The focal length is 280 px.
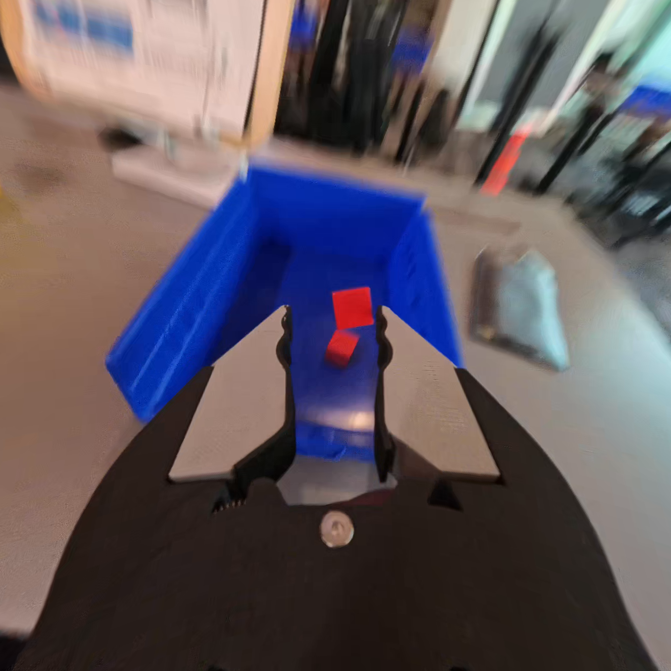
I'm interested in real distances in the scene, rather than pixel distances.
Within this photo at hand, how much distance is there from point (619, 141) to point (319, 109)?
4.392 metres

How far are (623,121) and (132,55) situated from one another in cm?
333.4

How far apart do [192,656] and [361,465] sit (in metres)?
0.222

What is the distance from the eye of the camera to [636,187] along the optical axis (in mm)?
1994

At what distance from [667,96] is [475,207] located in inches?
109.18

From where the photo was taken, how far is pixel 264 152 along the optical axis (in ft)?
2.076

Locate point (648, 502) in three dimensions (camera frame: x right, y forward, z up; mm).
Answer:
(288, 259, -154)

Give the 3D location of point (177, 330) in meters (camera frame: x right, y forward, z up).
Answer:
(-0.123, 0.220, 0.004)

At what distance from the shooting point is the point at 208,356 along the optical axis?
0.924 ft

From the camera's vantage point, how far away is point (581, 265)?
51.9 cm

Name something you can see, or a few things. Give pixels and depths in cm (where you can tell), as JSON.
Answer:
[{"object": "clear plastic bag", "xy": [522, 308]}, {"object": "red block", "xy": [352, 307], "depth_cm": 14.7}, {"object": "blue bin", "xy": [181, 308], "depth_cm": 22.1}]

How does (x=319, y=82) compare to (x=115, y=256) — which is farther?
(x=319, y=82)

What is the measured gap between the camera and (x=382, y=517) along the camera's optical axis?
5.1 cm

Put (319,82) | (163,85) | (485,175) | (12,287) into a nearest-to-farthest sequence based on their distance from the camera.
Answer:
(12,287) < (163,85) < (485,175) < (319,82)

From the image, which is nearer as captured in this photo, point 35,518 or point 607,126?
point 35,518

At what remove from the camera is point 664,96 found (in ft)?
6.337

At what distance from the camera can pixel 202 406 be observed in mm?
78

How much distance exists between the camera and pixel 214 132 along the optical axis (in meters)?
0.341
